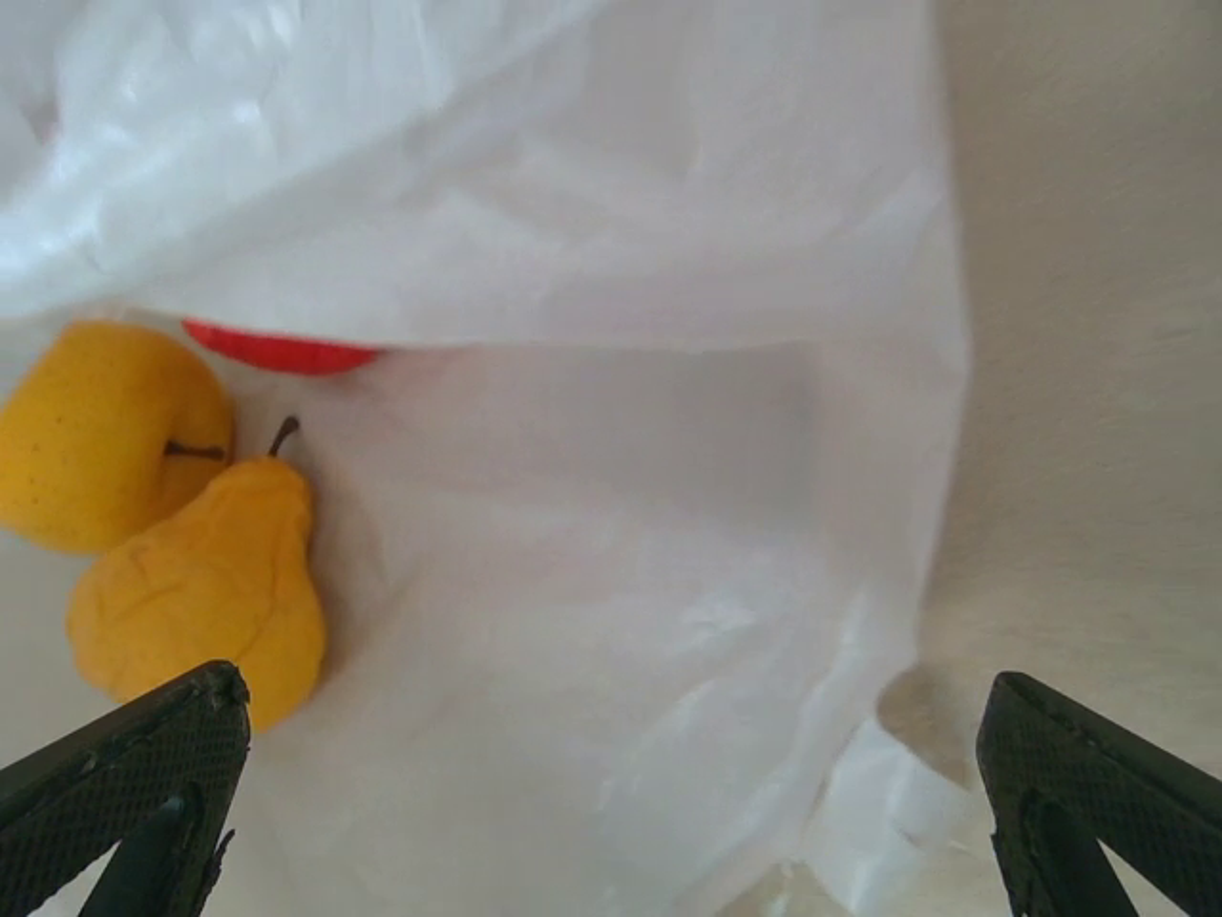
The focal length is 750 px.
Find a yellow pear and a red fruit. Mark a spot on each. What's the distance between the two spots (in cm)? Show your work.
Yellow pear: pixel (205, 587), depth ≈ 21.2 cm
Red fruit: pixel (270, 352), depth ≈ 22.2 cm
Offset in the image plane ≈ 6.9 cm
Depth offset = 22.2 - 21.2 = 1.0 cm
Straight-line distance = sqrt(offset in the image plane^2 + depth offset^2) = sqrt(6.9^2 + 1.0^2) = 7.0 cm
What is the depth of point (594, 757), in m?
0.189
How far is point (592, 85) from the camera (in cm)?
20.8
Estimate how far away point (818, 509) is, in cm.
16.8
